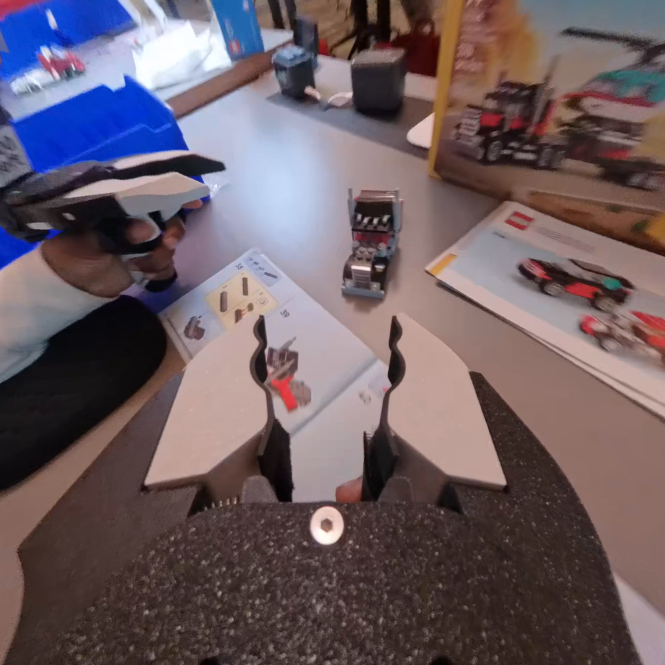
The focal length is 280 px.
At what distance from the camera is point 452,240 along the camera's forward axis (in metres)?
0.278

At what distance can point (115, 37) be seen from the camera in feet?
3.143

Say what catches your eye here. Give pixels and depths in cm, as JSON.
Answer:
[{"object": "open instruction booklet", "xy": [287, 324], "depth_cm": 25.7}]

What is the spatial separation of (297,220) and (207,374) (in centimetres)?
28.6

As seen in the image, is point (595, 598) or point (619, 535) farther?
point (619, 535)

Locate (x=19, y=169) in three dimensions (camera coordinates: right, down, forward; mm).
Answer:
(-238, -124, 212)

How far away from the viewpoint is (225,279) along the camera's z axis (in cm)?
30.1

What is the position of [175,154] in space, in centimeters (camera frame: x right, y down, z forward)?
(-12.3, -13.9, 21.8)

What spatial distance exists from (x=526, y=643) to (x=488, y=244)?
11.18 inches

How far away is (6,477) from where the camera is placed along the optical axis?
21.3 cm

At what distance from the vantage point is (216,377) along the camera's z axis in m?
0.088

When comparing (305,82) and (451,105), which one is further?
(305,82)

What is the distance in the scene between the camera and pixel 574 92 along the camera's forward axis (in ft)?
0.663

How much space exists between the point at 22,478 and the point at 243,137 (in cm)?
51.8

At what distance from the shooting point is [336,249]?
29.7 cm

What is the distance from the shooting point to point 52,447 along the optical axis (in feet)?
0.726

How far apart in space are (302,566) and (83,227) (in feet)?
0.917

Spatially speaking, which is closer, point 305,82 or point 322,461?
point 322,461
